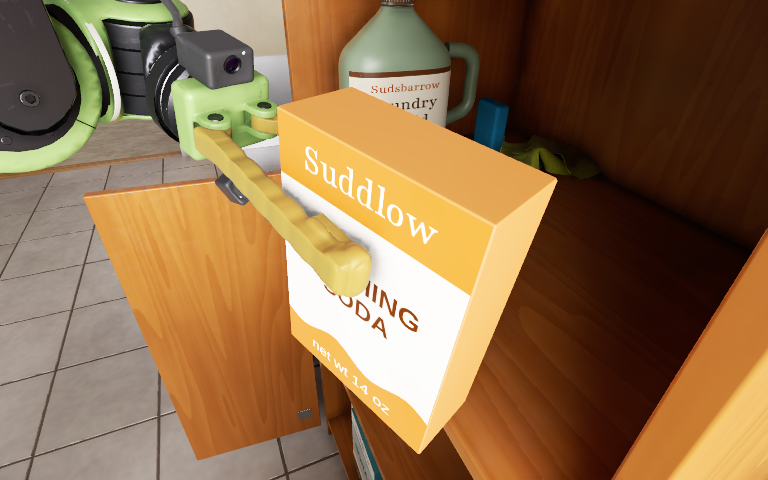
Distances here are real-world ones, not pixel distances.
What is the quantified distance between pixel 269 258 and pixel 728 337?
0.737 meters

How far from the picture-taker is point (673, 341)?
0.376 metres

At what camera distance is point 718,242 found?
51.3 centimetres

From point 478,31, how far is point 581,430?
65.0 cm

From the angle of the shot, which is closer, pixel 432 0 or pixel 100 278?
pixel 432 0

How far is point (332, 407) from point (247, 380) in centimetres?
26.8

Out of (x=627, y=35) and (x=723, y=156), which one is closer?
(x=723, y=156)

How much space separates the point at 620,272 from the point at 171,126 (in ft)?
1.491

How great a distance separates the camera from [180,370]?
86.9 centimetres

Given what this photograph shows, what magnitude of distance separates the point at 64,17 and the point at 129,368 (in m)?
1.372

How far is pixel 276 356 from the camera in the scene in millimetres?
935

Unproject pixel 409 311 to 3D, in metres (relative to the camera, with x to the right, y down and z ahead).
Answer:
(0.012, 0.033, 0.190)

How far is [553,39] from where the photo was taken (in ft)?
2.306

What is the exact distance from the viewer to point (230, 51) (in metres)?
0.243

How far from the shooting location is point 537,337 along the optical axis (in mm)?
378

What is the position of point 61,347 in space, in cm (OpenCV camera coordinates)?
(-109.7, 36.6, 141.8)

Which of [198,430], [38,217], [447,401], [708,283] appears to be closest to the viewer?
[447,401]

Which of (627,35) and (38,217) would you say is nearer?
(627,35)

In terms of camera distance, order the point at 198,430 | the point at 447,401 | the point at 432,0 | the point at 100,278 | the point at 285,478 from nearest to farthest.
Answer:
the point at 447,401 → the point at 432,0 → the point at 198,430 → the point at 285,478 → the point at 100,278

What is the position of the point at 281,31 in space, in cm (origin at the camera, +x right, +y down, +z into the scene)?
(-65.1, -132.4, 264.6)

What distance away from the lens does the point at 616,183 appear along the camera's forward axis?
0.647m

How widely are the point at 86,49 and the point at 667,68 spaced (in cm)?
63.3

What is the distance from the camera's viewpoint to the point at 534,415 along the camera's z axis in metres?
0.312
